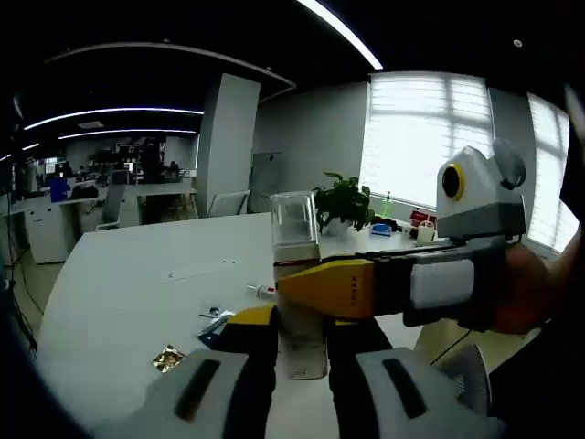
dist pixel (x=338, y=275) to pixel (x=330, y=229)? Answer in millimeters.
about 980 mm
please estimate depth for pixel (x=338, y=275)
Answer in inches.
about 3.2 in
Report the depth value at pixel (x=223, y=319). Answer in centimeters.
about 37.0 cm
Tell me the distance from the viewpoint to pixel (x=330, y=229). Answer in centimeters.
about 104.6 cm
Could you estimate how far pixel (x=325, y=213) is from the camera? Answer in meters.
about 1.020 m
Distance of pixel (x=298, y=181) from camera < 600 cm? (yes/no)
yes
